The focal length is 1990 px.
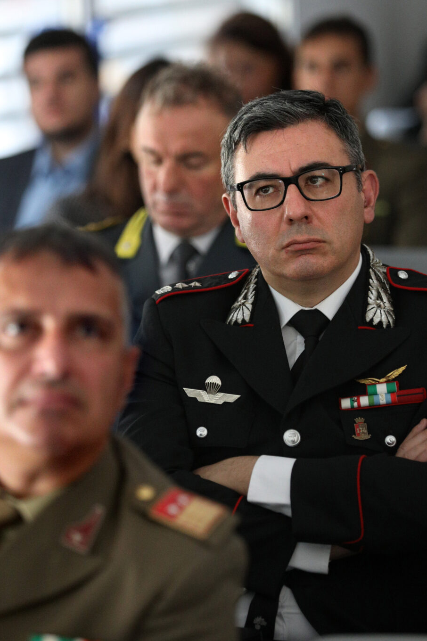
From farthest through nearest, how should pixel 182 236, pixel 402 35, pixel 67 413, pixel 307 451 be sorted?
pixel 402 35, pixel 182 236, pixel 307 451, pixel 67 413

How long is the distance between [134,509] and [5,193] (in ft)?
20.9

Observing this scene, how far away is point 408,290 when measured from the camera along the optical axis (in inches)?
153

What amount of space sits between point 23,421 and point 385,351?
56.3 inches

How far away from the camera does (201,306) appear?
401 centimetres

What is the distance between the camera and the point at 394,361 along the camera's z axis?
371 centimetres

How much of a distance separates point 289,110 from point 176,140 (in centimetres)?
172

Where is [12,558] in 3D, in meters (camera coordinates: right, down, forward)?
(-0.24, 0.29, 2.40)

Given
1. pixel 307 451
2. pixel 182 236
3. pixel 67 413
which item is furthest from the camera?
pixel 182 236

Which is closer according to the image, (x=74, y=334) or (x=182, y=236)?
(x=74, y=334)

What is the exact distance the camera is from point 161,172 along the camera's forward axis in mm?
5500

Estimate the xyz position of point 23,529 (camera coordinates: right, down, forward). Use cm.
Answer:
(-23, 25, 243)

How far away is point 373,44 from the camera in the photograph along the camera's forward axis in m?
15.6

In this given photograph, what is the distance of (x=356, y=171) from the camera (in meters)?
3.87

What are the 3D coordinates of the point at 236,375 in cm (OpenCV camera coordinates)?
(4, 11, 380)

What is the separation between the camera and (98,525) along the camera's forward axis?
245 centimetres

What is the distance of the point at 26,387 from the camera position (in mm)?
2358

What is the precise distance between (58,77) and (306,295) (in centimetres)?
510

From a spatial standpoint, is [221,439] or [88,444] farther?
[221,439]

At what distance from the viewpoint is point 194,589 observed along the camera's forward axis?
233 cm

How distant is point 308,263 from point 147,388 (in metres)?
0.42

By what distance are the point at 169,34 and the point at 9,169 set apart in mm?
3730

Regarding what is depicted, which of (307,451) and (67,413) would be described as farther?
(307,451)
